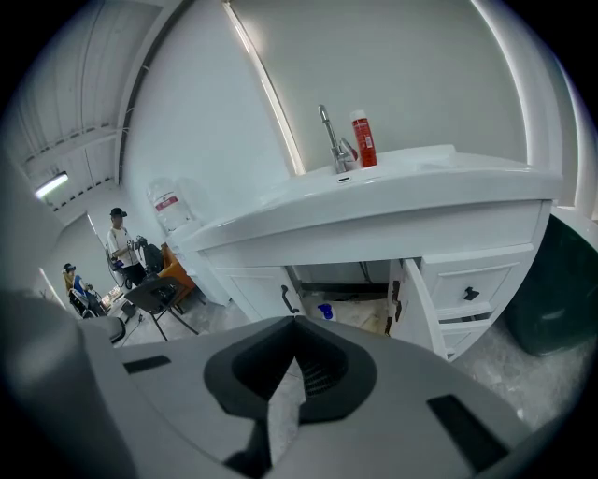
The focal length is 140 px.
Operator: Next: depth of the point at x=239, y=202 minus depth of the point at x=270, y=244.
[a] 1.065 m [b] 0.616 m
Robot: b
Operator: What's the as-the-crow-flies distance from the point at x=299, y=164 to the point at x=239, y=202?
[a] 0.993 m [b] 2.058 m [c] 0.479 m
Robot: c
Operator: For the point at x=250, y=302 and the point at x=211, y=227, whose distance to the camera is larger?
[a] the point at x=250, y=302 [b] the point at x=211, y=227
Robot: a
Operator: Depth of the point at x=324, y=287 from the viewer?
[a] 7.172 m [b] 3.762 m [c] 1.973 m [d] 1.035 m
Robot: d
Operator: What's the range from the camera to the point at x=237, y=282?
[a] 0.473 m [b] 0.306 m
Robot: a
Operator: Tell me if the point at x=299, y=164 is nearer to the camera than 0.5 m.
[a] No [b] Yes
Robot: a
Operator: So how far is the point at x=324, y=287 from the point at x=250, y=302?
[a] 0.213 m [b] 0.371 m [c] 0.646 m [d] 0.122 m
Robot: c
